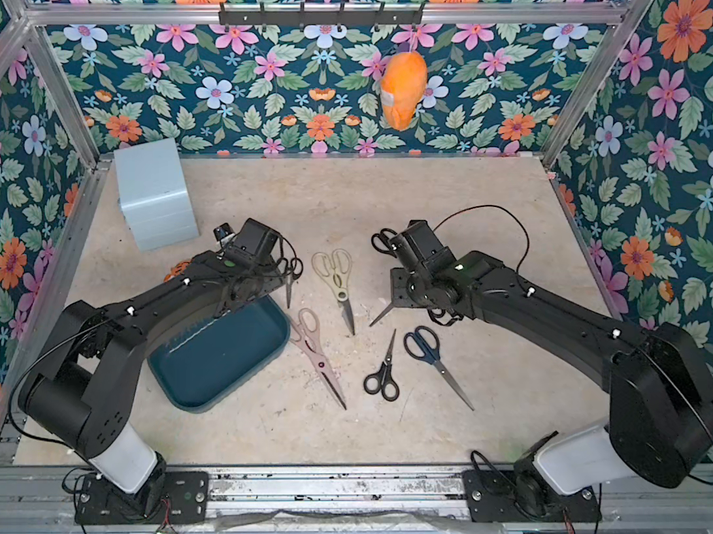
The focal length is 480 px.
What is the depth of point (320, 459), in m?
0.786
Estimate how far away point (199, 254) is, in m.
0.681
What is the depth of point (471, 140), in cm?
123.7
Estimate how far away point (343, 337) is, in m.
0.922
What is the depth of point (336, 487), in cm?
76.4
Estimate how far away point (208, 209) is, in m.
1.123
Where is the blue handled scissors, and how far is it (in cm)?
(422, 343), 90.8 cm
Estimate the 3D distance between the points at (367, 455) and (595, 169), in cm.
80.2
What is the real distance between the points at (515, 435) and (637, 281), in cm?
41.9
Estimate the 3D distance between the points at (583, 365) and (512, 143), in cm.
84.9
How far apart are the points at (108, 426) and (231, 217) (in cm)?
66.7
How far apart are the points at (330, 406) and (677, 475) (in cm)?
51.7
